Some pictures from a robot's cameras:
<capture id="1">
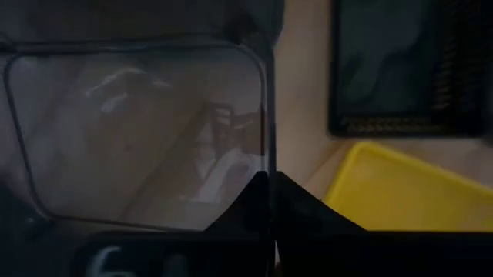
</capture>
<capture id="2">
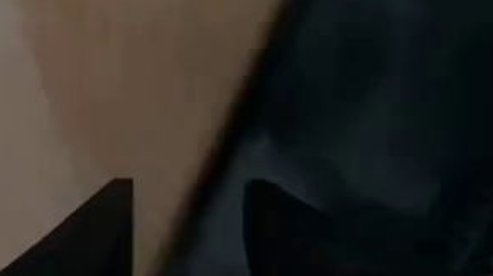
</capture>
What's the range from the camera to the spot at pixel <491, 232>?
The camera is 18.7 cm from the spot at pixel <491, 232>.

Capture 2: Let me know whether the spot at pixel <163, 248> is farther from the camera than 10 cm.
Yes

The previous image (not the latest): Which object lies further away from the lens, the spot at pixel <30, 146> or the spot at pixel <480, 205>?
That's the spot at pixel <30, 146>.

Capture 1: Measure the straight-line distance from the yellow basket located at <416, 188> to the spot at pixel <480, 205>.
That's roughly 6.2 cm.

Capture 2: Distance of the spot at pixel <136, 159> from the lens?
I'd say 16.2 cm.

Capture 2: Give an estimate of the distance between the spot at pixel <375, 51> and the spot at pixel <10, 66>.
That's roughly 10.5 cm.

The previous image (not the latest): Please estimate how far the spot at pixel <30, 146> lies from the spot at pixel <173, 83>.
Roughly 20.8 cm in a straight line.

